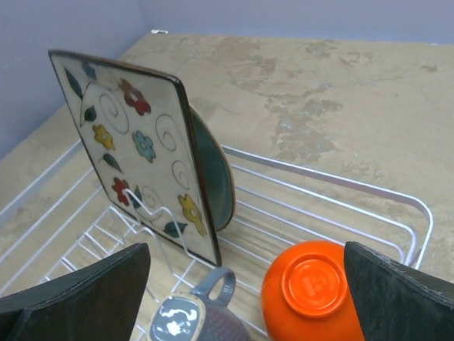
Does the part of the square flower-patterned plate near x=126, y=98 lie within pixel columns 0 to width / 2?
Yes.
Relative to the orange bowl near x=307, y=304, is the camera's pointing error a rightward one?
No.
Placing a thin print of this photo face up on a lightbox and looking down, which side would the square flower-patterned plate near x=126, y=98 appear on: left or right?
Left.
